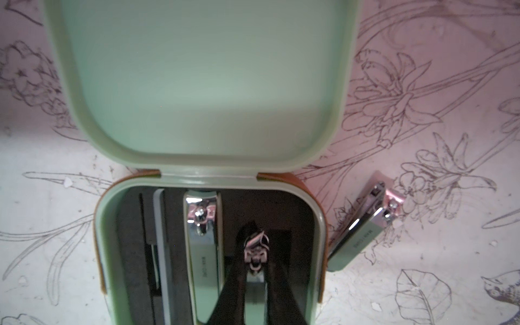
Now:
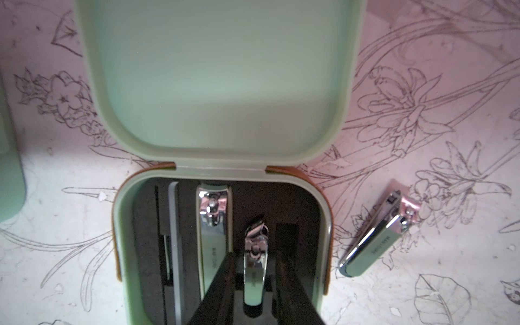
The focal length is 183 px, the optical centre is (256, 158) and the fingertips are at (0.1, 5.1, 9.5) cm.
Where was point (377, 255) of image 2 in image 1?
[359, 250]
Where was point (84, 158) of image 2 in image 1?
[46, 140]
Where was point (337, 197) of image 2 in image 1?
[319, 188]
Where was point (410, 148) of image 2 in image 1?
[396, 139]
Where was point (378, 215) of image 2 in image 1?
[362, 208]
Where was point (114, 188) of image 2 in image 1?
[82, 175]
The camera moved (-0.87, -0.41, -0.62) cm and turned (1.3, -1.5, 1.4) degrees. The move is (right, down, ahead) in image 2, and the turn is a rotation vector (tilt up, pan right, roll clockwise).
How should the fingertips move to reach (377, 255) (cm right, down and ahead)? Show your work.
Same point in image 1: (359, 250)
Lens distortion: small
Corrected for the turn = (359, 250) rotated by (-1.3, 1.5, -1.4) degrees = (369, 254)
Disparity in x = 369 − 377 = -8 px, too small to triangulate
Depth ≈ 10.4 cm
Right of the camera ≈ 6.9 cm
Down from the camera ≈ 5.2 cm
From the fingertips = (right, down, depth) − fingertips = (6.9, 5.2, 10.4) − (0.1, 5.1, 9.5) = (6.8, 0.1, 0.9) cm
Is that point where the fingertips would close? no
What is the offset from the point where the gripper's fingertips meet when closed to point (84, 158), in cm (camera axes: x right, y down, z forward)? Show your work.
Same point in image 1: (46, 140)
Lens distortion: small
Corrected for the turn = (46, 140) rotated by (-1.3, 1.5, -1.4) degrees = (57, 150)
Disparity in x = 57 − 84 = -27 px
Pixels from centre = 57 − 256 = -199 px
Depth = (focal length × move right − pixels from centre × move ahead) ÷ disparity = (183 × (-0.87) − (-199) × (-0.62)) ÷ (-27) = (-159.21 − 123.38) ÷ (-27) = -282.59 ÷ (-27) = 10.5 cm
Right of the camera = (x − centre x) × depth ÷ focal length = (84 − 256) × 10.5 ÷ 183 = -9.9 cm
Down from the camera = (y − centre y) × depth ÷ focal length = (158 − 158) × 10.5 ÷ 183 = 0.0 cm
From the fingertips = (right, down, depth) − fingertips = (-9.9, 0.0, 10.5) − (0.1, 5.1, 9.5) = (-10.0, -5.1, 1.0) cm
Is that point where the fingertips would close? no
